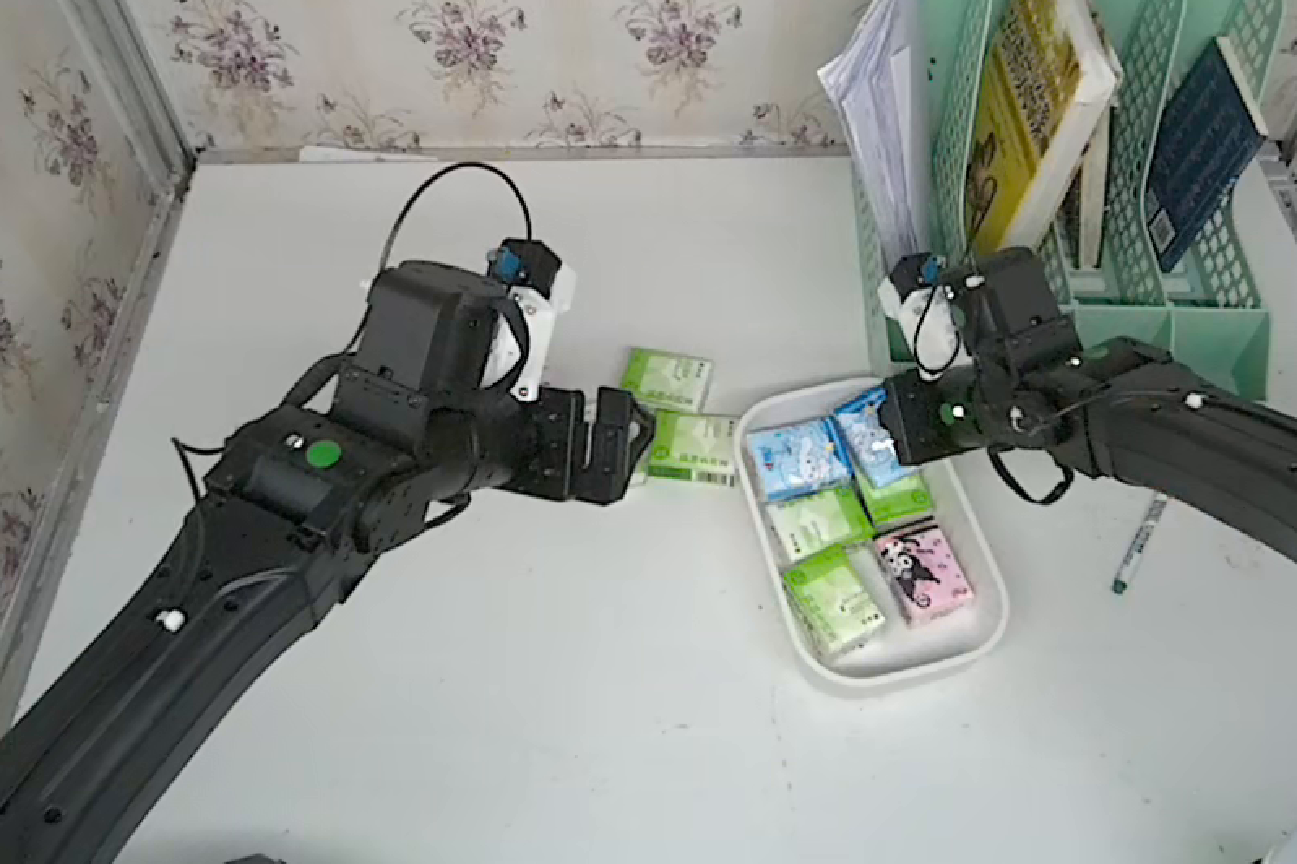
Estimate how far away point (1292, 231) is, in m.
1.189
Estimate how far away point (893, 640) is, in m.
0.898
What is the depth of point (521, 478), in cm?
68.8
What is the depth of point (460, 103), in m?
1.225
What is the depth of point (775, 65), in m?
1.182
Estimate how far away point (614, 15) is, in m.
1.153
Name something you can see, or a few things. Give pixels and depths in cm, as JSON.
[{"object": "green tissue pack", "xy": [818, 520], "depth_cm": 93.2}, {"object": "green tissue pack top", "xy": [656, 380], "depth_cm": 102.5}, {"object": "pink tissue pack", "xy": [922, 570], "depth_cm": 90.5}, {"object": "white plastic storage box", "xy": [882, 561], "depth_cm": 92.0}, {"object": "green tissue pack", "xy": [908, 497], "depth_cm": 94.3}, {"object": "mint green desk organizer", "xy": [1099, 104], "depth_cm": 92.5}]
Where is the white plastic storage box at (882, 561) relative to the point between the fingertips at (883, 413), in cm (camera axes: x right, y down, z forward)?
-0.6, 11.1, -2.8
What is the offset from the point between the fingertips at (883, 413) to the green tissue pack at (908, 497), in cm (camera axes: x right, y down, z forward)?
1.9, 6.6, -0.5
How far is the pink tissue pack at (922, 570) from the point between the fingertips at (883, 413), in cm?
12.5
